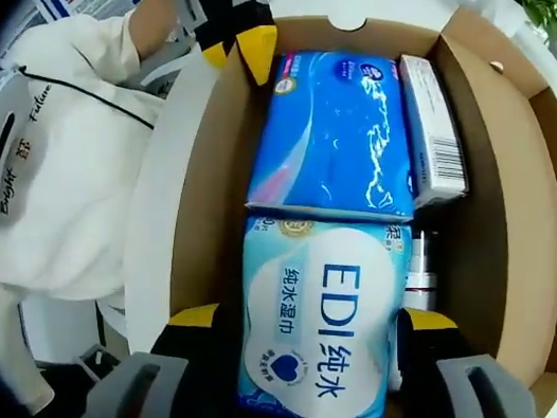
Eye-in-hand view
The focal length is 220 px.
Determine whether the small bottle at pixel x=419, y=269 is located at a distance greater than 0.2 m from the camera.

no

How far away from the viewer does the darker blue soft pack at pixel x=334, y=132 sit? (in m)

0.122 m

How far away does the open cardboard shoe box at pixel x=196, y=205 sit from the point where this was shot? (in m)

0.107 m

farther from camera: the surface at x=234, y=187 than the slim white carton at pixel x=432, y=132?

yes

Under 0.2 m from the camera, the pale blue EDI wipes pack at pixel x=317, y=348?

yes

